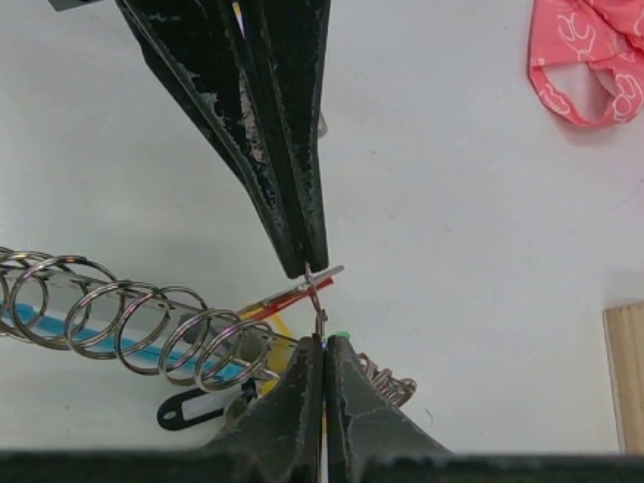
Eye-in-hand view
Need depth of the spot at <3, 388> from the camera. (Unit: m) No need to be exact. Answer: 0.24 metres.
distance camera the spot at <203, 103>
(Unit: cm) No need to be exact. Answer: 12 centimetres.
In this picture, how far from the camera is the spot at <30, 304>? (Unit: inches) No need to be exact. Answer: 5 inches.
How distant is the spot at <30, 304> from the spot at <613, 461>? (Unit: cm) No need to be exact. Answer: 12 centimetres.
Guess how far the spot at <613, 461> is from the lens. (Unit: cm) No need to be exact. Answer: 3 centimetres.
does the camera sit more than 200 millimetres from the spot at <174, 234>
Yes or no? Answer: Yes.
